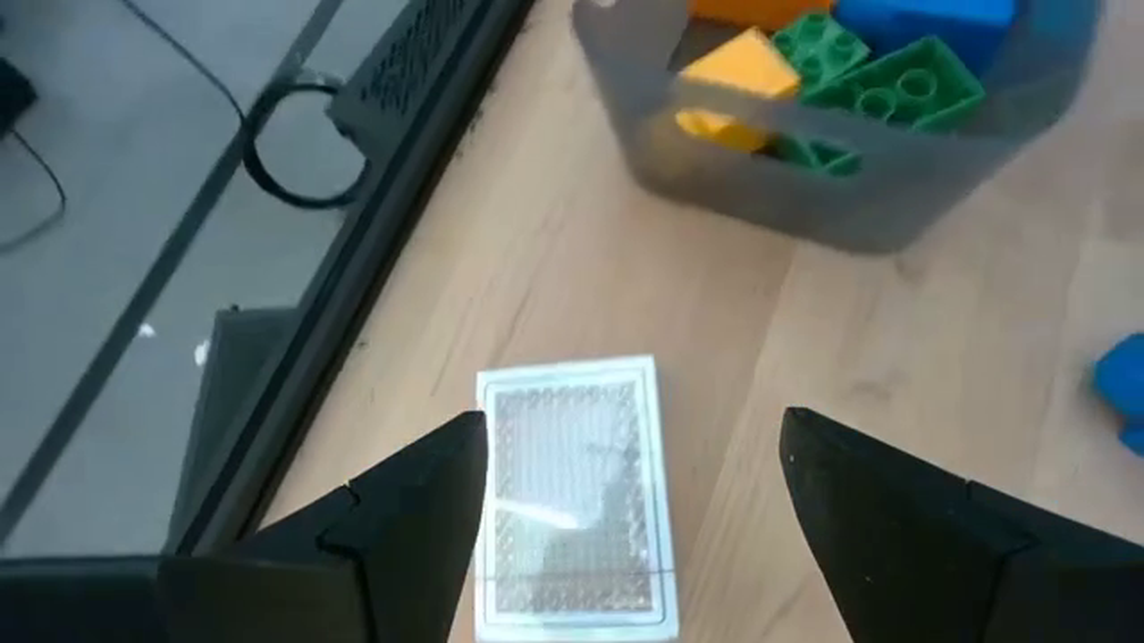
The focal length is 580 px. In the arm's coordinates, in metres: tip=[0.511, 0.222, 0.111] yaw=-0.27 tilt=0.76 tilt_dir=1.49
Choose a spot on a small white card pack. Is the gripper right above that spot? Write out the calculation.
Small white card pack: at (576, 492)
Where the gripper would land: (654, 486)
Offset right in the image: about -0.026 m
Offset up in the image: about -0.001 m
Image right, in the arm's axes = (cos(yaw), sin(yaw)) = (cos(-0.27), sin(-0.27)) = (0.964, -0.267)
Image up, in the arm's axes = (-sin(yaw), cos(yaw)) = (0.267, 0.964)
Move = offset right * image right + offset up * image up = -0.026 * (0.964, -0.267) + (-0.001) * (0.267, 0.964) = (-0.025, 0.006) m
Target = tip + move = (0.511, 0.222) + (-0.025, 0.006) = (0.486, 0.228) m
Distance to move = sqrt((-0.025)^2 + 0.006^2) = 0.026 m
Lined up (within 0.02 m)? 0.026 >= 0.02, so no
